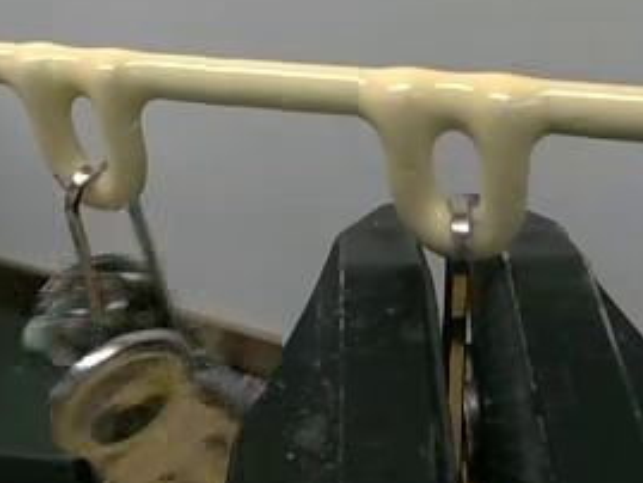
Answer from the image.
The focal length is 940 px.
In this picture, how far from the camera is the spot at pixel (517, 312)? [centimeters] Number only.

7.7

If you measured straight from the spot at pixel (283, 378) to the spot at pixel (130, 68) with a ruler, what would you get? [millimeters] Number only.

39

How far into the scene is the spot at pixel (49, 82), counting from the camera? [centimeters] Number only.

10.0

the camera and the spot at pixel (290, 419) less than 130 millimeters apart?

yes

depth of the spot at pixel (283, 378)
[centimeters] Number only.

7.5

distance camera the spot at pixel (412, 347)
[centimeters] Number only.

7.3

